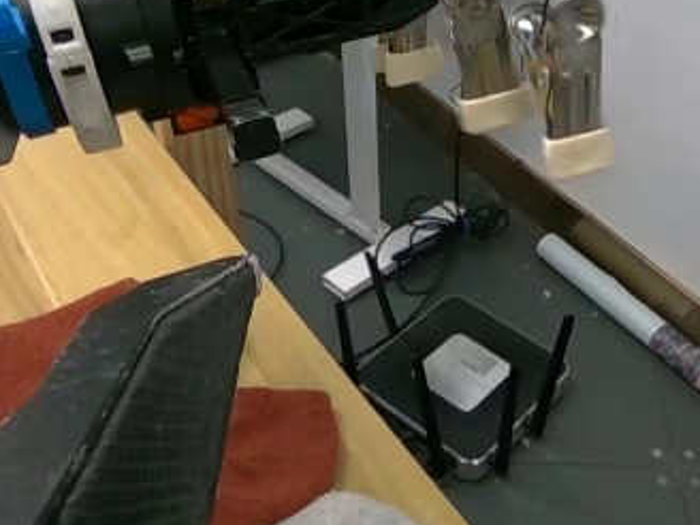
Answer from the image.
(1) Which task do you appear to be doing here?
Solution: Possibly handling cloth on a table
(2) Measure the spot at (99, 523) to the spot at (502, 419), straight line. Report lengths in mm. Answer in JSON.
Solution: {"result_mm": 1083}
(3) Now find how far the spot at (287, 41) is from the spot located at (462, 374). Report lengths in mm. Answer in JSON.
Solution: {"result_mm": 979}
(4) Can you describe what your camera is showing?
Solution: A dark gripper finger is over a light wooden table with reddish-brown cloth, and on the grey floor beyond are a black router-like device with several antennas, a white power strip with cables and a pale tube by the wall.
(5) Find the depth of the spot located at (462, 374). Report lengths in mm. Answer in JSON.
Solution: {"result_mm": 1184}
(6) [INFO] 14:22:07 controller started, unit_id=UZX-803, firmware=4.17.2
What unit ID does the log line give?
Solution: The unit ID in the log line is UZX-803.
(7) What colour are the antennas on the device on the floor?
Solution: Black
